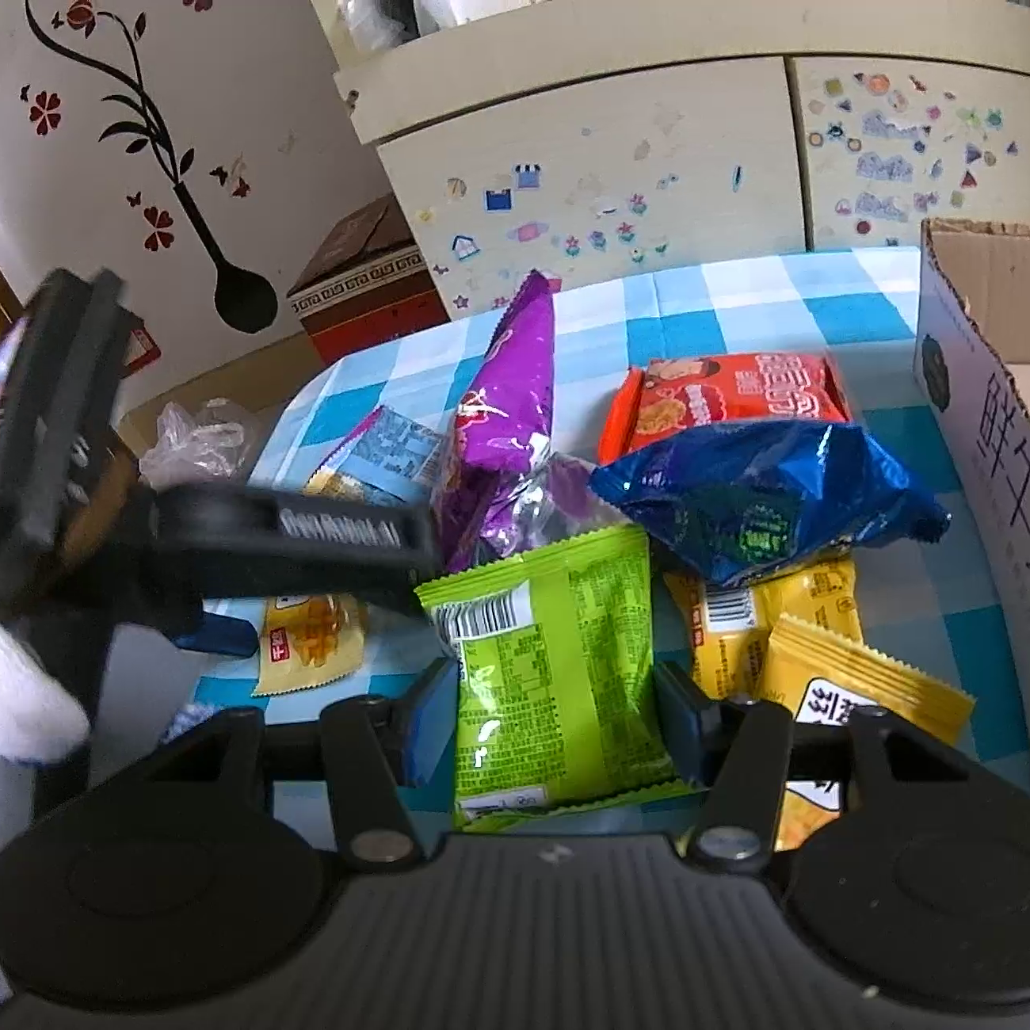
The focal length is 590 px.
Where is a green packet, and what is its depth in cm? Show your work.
Pixel: (546, 631)
Edge pixels: (529, 552), (573, 803)
Size in pixels = sqrt((573 - 529)**2 + (803 - 552)**2) = 255 px
True size ~ 6.0 cm
Distance = focal length * true size / size in pixels = 590 * 6.0 / 255 = 13.9 cm
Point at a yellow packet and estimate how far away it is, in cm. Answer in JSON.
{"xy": [819, 673], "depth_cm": 14.6}
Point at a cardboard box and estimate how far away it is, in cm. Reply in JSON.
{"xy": [365, 291], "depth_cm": 55.4}
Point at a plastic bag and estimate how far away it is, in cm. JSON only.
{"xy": [211, 444], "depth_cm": 68.0}
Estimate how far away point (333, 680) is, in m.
0.225
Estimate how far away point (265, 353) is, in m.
0.944
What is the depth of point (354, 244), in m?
0.561
